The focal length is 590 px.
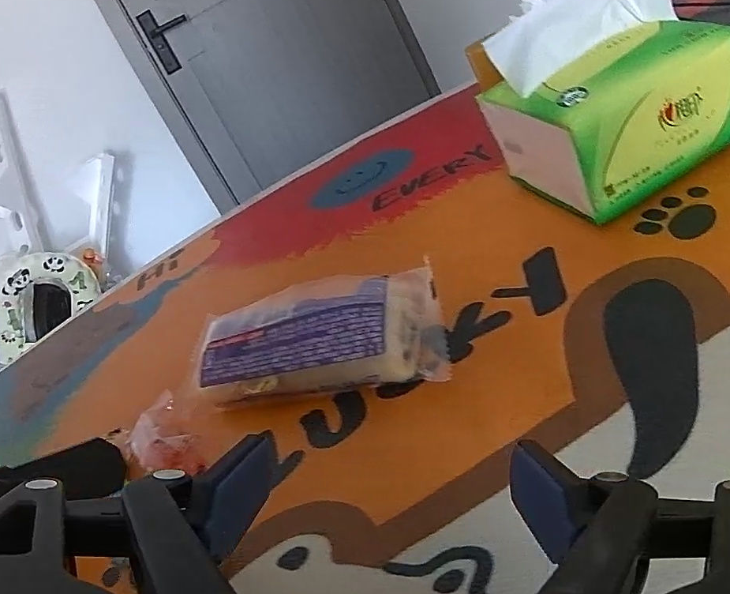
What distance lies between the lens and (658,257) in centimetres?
23.0

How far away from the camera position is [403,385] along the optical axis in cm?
24.4

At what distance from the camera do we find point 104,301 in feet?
1.875

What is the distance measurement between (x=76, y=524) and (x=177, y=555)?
0.99 inches

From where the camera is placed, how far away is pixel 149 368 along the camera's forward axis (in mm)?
382

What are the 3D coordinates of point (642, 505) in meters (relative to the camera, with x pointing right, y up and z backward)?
(0.042, -0.032, -0.080)

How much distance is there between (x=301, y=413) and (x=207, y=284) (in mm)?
225

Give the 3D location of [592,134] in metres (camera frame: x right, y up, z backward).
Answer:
(0.100, 0.072, -0.241)

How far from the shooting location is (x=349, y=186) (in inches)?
19.02

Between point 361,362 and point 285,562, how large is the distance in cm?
8.5

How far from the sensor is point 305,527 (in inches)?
8.00

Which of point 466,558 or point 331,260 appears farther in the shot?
point 331,260

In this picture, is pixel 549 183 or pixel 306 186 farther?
pixel 306 186

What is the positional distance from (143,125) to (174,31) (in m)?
0.325

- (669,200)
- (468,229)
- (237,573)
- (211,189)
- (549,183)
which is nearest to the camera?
(237,573)

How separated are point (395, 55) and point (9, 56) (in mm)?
1322

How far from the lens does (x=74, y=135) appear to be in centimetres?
173.6

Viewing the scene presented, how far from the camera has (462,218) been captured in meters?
0.342

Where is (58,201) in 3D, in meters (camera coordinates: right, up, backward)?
(-1.042, 0.325, -1.801)

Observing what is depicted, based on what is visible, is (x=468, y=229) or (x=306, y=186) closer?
(x=468, y=229)

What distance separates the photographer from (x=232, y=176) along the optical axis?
76.49 inches

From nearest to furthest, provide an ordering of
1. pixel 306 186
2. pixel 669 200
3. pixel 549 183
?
pixel 669 200 < pixel 549 183 < pixel 306 186

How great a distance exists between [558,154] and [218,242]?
1.149ft
